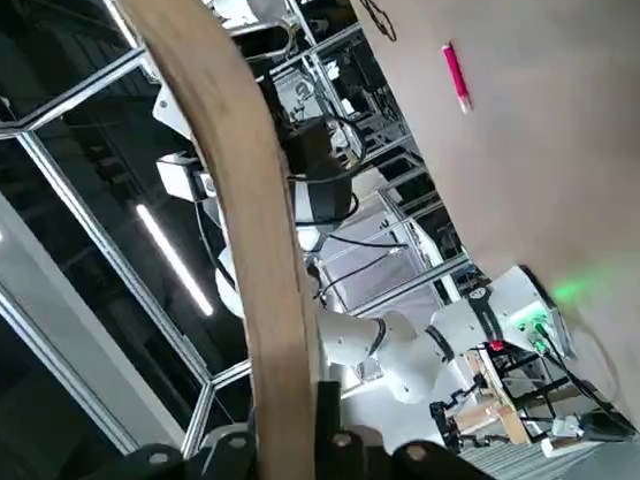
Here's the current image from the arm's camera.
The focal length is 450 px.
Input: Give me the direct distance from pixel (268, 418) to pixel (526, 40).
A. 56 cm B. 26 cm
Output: A.
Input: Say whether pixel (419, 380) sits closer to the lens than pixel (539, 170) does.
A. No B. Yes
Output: A.
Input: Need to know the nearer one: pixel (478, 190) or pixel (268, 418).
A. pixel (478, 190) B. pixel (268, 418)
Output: B.
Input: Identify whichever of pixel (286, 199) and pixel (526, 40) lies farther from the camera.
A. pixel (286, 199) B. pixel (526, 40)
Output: B.
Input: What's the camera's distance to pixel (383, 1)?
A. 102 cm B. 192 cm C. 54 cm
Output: A.
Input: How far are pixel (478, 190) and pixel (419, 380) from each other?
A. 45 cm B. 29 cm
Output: A.
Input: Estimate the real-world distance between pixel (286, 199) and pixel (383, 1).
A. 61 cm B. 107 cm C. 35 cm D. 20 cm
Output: B.
